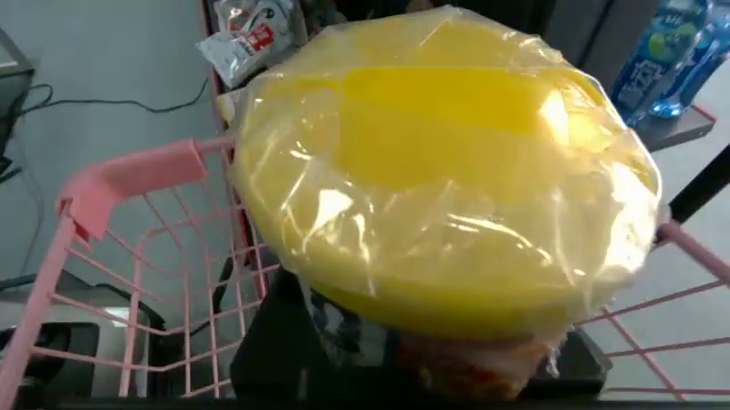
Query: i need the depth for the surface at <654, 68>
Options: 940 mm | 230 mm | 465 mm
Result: 465 mm
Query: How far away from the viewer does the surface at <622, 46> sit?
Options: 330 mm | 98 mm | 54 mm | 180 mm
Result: 330 mm
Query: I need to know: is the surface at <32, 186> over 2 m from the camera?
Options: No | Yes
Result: No
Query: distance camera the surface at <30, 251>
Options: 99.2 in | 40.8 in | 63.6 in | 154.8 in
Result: 40.8 in
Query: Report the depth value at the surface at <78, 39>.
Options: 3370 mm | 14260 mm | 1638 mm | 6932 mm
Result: 1638 mm
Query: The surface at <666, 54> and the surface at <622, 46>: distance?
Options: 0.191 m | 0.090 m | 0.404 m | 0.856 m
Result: 0.191 m
